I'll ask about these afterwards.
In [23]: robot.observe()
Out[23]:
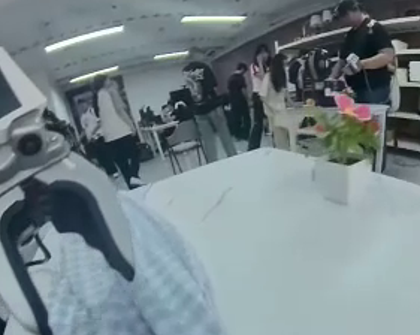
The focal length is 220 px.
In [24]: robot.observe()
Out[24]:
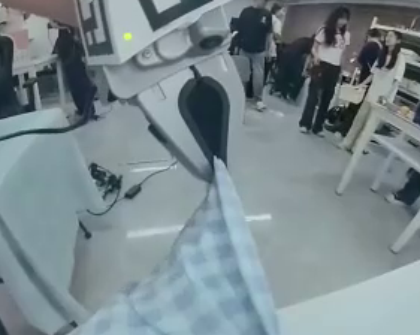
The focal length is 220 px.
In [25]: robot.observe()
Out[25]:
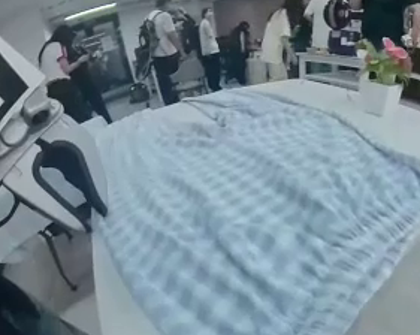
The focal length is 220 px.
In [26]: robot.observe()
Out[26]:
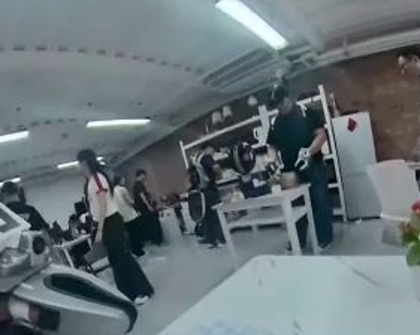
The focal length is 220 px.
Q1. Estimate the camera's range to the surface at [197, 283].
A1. 92.1in

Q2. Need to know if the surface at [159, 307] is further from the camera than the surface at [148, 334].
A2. Yep

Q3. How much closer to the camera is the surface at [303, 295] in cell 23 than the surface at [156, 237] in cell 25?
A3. 1.9in

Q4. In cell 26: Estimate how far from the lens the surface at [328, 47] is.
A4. 130.4in

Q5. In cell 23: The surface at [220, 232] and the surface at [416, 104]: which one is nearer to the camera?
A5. The surface at [220, 232]

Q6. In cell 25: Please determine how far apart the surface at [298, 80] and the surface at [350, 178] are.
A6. 29.0in

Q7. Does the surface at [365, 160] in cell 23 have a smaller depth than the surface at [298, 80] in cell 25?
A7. Yep

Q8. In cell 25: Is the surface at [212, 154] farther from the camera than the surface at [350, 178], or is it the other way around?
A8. The surface at [212, 154]

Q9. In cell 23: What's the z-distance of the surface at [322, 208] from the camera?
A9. 12.2in

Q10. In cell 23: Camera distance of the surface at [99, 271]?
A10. 12.2in

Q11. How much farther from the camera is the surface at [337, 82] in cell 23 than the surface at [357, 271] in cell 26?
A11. 53.8in

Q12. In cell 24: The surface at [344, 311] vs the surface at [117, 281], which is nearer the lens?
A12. The surface at [344, 311]

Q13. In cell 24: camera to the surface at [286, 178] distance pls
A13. 73.2in

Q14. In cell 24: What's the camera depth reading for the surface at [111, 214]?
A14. 54.2in

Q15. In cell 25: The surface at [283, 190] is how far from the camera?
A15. 9.0in

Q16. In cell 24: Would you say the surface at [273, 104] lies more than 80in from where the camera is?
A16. Yep

